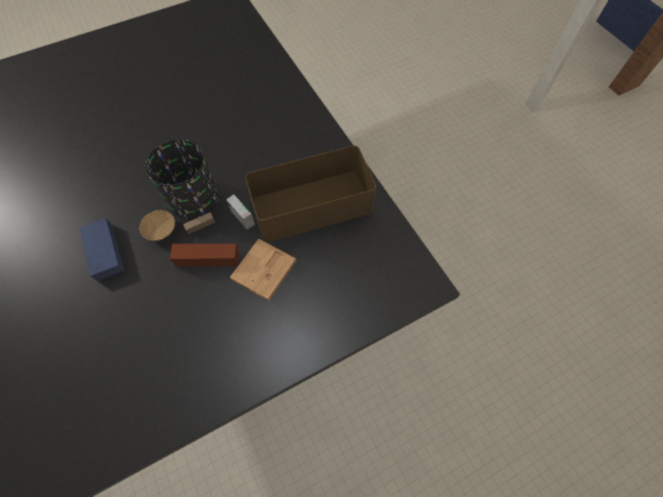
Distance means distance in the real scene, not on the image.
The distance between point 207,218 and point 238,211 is 9.2 centimeters.
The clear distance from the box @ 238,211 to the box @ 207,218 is 5.0 centimeters.
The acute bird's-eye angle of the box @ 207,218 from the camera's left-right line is 29°.
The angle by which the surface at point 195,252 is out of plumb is 90°.
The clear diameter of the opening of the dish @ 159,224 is 8.6 centimeters.
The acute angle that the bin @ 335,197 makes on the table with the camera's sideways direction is 18°.
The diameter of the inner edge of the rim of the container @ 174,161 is 13.4 centimeters.
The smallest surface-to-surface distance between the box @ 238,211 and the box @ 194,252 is 6.6 centimeters.
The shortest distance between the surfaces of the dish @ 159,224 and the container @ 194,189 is 1.1 centimeters.
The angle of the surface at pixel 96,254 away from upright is 90°.
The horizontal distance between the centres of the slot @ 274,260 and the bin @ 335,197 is 19.4 centimeters.
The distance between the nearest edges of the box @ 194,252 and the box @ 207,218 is 5.2 centimeters.
